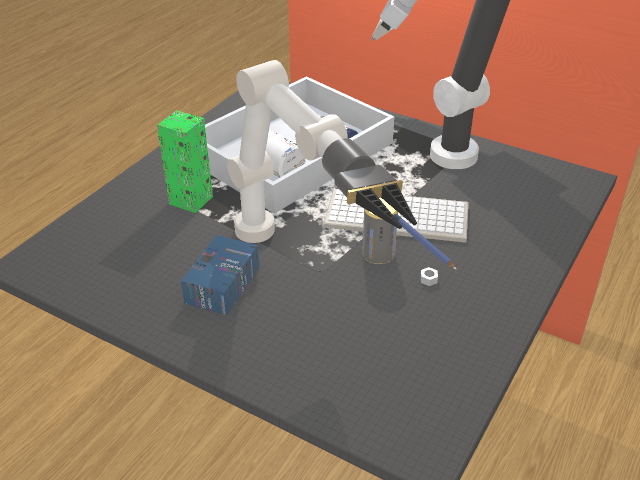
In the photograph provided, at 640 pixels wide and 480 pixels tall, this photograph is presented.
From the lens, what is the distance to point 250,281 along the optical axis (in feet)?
5.011

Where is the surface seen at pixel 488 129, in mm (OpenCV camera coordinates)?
(460, -301, 2121)

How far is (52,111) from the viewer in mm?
3496

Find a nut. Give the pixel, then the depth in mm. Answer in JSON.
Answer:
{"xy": [431, 277], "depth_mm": 1509}

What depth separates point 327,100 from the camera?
200.4cm

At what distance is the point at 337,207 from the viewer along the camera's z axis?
1686 millimetres

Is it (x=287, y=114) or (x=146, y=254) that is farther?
(x=146, y=254)

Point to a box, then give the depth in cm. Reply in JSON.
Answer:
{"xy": [185, 160], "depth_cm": 161.8}

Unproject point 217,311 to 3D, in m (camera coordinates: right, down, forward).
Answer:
(-0.192, 0.134, 1.456)

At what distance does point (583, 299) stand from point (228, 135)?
1.142 m

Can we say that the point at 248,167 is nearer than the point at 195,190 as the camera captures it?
Yes

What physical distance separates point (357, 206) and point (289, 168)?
19.0cm

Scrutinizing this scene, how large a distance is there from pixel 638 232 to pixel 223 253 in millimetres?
1862

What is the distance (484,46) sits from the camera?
5.331 ft

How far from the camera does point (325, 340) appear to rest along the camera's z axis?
1.403 meters

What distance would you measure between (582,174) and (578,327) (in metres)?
0.690

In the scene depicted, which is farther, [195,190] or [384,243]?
[195,190]

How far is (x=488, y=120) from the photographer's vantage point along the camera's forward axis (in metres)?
2.105

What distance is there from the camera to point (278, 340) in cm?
140.4
